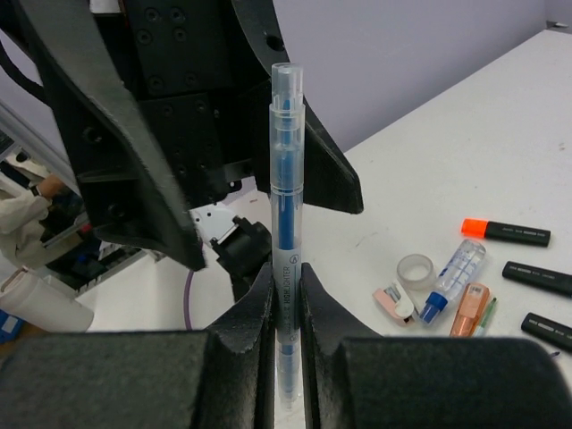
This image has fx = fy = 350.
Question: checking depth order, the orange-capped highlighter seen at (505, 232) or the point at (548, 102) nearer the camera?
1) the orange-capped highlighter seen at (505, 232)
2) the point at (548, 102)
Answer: 1)

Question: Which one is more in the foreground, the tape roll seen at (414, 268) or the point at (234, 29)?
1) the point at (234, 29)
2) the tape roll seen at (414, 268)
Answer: 1)

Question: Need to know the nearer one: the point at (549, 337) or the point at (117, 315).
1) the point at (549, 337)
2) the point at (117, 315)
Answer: 1)

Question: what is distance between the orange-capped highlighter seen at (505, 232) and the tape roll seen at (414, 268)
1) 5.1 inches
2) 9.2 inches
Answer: 1)

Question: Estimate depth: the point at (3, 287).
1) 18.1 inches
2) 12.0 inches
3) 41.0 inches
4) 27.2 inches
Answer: 4)

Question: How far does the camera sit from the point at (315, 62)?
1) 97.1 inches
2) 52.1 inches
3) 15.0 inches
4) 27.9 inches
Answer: 4)

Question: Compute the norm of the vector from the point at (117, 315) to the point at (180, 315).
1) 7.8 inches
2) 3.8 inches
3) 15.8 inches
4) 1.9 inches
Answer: 1)

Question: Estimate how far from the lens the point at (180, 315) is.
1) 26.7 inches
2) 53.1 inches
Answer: 1)

